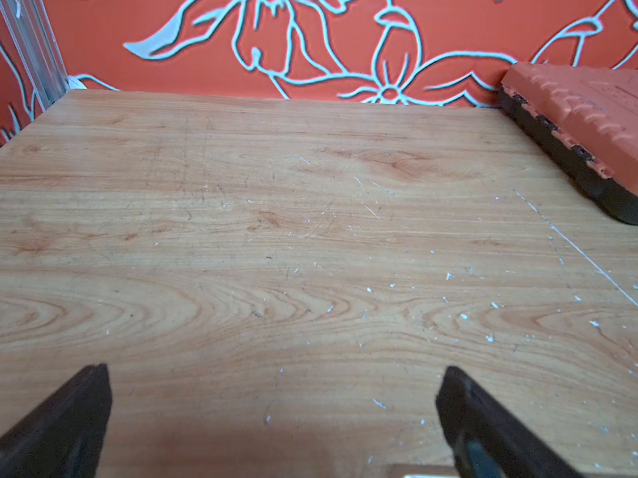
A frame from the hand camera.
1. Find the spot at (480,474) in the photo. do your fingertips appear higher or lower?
The fingertips are higher in the photo.
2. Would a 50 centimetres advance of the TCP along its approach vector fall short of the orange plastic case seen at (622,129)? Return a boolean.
False
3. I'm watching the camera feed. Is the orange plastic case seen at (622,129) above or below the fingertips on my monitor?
In the image, the orange plastic case seen at (622,129) is above the fingertips.
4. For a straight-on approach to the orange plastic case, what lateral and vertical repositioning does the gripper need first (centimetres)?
32.9 centimetres to the right and 0.8 centimetres up, then it's aligned.
